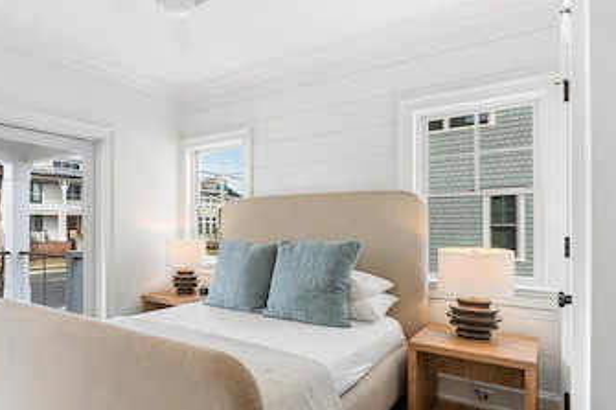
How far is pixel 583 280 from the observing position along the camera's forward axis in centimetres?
160

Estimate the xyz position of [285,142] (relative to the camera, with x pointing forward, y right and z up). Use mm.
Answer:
(3952, -248, 545)

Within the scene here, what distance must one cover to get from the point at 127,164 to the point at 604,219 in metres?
3.53

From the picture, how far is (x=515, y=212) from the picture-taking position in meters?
3.36

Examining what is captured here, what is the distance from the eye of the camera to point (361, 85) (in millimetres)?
3663

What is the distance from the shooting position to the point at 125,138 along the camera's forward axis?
12.8 ft

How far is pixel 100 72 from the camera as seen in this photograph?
3613 millimetres

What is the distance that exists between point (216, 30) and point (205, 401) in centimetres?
277

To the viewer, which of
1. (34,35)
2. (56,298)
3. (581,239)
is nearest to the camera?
(581,239)

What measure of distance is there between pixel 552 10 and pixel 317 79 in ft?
5.12

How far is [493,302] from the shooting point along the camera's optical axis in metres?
3.24

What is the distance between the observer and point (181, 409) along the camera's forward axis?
1.30m

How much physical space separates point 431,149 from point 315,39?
1203mm

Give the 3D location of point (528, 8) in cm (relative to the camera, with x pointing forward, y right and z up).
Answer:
(315, 128, 121)

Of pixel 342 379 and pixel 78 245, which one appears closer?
pixel 342 379

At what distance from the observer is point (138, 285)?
13.1 ft

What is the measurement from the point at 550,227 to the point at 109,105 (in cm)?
343

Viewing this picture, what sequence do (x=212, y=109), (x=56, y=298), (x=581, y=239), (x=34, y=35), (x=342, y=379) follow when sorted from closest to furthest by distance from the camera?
(x=581, y=239), (x=342, y=379), (x=34, y=35), (x=56, y=298), (x=212, y=109)

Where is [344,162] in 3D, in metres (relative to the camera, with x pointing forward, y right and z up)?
(3.70, 0.23, 0.33)

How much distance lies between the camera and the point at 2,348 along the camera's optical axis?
192 centimetres

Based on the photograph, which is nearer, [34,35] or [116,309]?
[34,35]

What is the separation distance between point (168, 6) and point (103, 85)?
1.90 metres

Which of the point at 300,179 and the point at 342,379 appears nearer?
the point at 342,379
